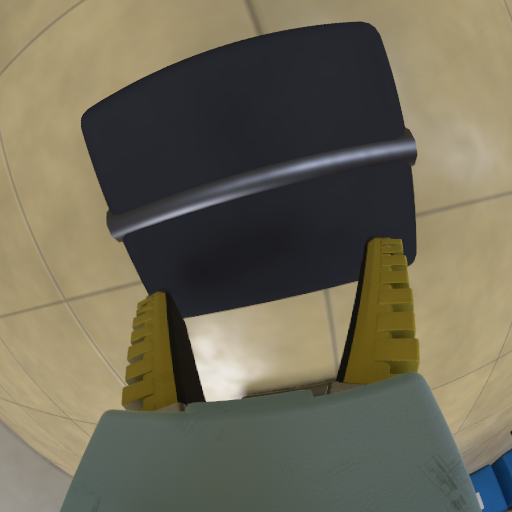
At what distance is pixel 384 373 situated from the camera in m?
0.06

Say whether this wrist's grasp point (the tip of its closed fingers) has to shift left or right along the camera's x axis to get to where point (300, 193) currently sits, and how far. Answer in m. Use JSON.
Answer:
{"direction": "right", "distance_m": 0.026}

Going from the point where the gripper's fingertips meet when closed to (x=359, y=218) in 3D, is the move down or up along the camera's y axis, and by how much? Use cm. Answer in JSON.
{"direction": "up", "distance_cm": 4.6}

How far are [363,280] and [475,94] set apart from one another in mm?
425

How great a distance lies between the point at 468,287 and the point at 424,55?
0.42 meters

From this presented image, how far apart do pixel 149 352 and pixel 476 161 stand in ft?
1.58

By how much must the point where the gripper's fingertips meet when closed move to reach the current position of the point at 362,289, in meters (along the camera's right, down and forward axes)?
(0.033, -0.004, -0.048)

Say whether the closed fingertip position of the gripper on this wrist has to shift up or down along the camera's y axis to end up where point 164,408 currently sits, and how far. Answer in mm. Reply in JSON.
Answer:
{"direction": "down", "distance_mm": 26}

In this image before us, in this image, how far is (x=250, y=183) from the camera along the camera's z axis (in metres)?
0.18

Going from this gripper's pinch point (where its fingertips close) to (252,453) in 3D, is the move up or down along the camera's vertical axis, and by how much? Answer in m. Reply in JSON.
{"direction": "down", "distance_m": 0.018}

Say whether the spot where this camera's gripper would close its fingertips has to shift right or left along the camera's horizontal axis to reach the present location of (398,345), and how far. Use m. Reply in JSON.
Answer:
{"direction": "right", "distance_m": 0.032}

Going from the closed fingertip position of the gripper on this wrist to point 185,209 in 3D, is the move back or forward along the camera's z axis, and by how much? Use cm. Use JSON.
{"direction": "forward", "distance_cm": 5.2}

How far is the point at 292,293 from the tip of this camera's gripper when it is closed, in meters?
0.09

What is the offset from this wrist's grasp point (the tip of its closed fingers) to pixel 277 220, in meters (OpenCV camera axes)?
(0.010, -0.043, 0.056)

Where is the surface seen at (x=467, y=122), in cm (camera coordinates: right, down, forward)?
(32.4, -20.4, 27.0)

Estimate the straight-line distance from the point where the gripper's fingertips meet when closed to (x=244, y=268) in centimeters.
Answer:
7.6

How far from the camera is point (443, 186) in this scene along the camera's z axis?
317 millimetres

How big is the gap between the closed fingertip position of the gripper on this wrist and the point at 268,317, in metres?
0.30

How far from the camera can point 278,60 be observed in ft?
0.47

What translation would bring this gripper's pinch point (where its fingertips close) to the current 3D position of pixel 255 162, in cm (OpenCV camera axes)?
(-0.7, -8.3, 3.8)
